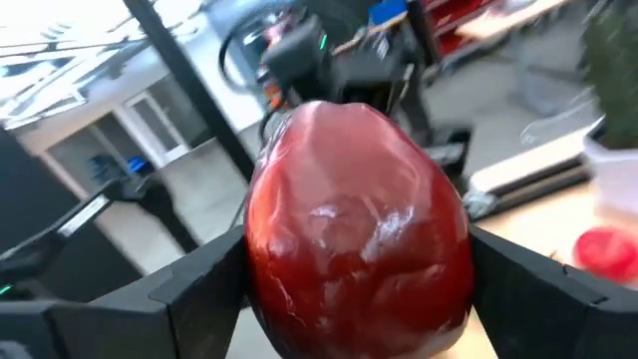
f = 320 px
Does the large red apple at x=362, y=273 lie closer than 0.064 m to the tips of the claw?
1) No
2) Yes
2)
